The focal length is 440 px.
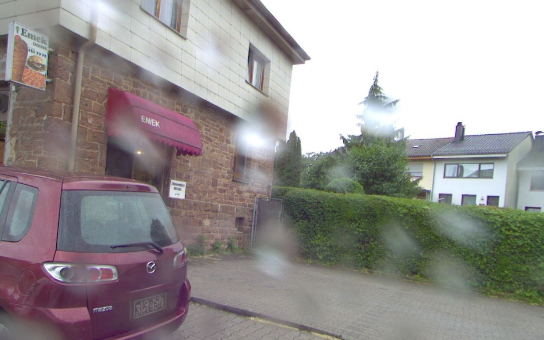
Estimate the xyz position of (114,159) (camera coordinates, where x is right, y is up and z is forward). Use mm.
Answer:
(-3241, 201, 8861)

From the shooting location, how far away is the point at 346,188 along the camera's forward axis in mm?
16665

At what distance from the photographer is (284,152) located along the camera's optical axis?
40.7 metres

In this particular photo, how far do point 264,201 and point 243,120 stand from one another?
258cm

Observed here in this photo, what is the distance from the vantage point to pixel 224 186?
12614mm

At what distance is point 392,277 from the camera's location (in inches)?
468

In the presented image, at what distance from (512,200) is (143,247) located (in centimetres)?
4255

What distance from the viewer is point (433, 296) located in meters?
9.58

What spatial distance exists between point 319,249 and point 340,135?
16.8 meters

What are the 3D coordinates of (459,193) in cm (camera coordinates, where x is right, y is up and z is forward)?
(1649, -212, 4062)

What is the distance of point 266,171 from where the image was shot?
49.7 feet

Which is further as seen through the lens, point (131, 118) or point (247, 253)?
point (247, 253)

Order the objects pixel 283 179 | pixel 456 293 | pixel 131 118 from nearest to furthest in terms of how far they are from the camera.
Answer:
pixel 131 118 < pixel 456 293 < pixel 283 179

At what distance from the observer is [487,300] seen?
10027mm

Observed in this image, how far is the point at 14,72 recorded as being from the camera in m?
6.77

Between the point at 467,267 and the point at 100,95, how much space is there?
951cm

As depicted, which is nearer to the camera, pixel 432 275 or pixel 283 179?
pixel 432 275

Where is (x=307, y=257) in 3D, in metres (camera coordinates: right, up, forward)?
(1.03, -2.50, 12.99)

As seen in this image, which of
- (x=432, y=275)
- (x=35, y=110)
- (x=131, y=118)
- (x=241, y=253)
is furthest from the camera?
(x=241, y=253)

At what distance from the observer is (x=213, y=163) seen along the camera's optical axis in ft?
39.4

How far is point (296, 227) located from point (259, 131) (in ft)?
11.0

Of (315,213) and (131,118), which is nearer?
(131,118)

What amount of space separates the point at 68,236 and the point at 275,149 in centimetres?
1310
